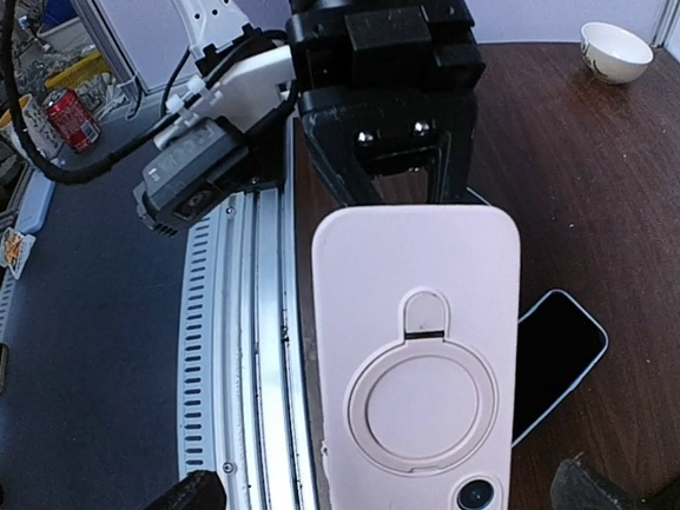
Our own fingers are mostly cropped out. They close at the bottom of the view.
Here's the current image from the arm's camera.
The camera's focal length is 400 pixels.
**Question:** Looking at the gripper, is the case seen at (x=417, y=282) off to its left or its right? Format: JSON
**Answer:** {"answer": "right"}

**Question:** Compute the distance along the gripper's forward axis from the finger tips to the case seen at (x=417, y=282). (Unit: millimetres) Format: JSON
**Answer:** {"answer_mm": 63}

